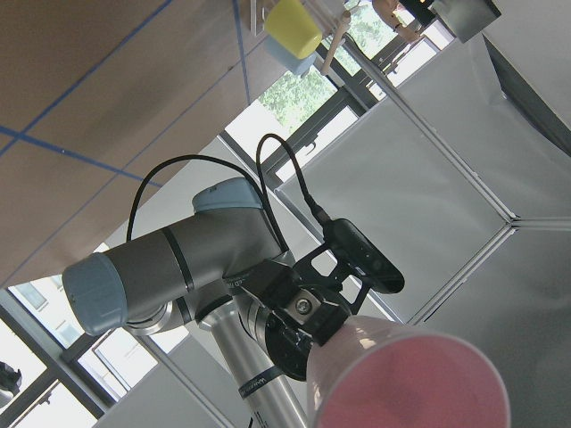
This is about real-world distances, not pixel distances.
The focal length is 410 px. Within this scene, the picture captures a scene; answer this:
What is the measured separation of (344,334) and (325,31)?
0.674 metres

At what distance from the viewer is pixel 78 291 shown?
0.444 meters

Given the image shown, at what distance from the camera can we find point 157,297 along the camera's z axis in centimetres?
47.2

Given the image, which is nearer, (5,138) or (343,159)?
(5,138)

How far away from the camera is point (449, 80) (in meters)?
2.816

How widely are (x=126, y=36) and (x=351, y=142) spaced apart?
2.214m

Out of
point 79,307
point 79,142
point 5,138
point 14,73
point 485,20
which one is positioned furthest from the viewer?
point 485,20

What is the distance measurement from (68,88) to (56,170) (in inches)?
8.51

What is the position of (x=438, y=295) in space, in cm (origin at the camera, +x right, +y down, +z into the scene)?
(51.7, 26.9, 140.9)

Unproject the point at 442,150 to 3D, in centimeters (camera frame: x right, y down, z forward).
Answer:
(52.8, -22.4, 140.6)

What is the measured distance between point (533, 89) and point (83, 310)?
316.2 centimetres

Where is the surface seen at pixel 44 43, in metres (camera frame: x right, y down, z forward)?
(-0.278, -0.199, 0.474)

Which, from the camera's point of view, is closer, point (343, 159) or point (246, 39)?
point (246, 39)

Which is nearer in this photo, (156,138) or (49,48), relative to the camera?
(49,48)

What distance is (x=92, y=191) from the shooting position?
0.939m

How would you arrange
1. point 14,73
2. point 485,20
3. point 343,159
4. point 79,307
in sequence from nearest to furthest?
point 79,307 < point 14,73 < point 485,20 < point 343,159

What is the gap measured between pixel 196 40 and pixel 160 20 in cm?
13.8

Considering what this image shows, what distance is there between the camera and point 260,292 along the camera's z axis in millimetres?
303

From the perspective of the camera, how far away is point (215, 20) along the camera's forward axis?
736 mm

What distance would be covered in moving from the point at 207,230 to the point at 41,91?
0.287 meters

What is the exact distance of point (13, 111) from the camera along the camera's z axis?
527mm

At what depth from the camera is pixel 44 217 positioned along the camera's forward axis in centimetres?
85.1

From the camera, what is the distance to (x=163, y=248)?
0.482 metres
